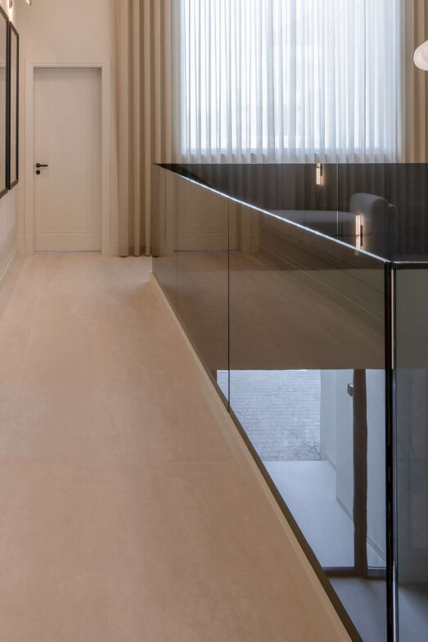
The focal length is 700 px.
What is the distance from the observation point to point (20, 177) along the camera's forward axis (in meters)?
6.96

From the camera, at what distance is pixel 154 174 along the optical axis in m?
6.54

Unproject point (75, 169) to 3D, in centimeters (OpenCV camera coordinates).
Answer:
(-148, -163, 725)

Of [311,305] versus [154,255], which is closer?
[311,305]

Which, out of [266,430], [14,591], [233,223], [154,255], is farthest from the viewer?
[154,255]

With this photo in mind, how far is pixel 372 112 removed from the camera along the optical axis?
7479mm

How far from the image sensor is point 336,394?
188 centimetres

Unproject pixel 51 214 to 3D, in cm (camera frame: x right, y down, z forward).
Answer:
(-174, -114, 731)

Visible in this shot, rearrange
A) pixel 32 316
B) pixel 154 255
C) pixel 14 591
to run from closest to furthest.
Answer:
pixel 14 591, pixel 32 316, pixel 154 255

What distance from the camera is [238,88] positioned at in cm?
718

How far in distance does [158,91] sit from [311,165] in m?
1.72

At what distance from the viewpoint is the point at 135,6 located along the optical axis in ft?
22.1

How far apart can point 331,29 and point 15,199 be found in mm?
3779

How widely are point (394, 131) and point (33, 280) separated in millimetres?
4140

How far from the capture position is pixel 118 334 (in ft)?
14.6

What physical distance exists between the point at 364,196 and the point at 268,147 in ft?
7.90

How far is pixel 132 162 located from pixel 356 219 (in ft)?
8.46

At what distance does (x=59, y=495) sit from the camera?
2.56 metres

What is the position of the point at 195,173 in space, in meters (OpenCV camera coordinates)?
(-0.15, -1.20, 5.55)

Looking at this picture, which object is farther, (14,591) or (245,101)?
(245,101)

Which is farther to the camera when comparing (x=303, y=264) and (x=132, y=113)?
(x=132, y=113)

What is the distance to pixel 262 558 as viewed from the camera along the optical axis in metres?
2.31

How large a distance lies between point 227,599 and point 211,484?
25.2 inches
